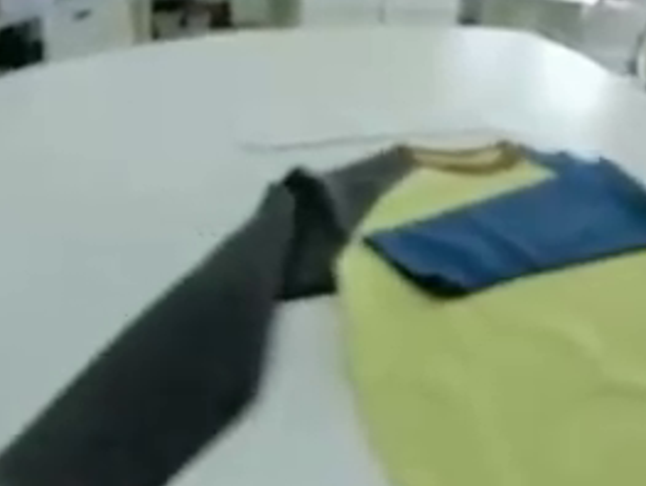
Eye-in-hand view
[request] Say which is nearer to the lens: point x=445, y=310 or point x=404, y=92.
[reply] point x=445, y=310
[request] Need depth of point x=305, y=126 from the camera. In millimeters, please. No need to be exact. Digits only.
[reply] 569
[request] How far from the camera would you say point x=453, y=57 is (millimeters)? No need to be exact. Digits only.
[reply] 864
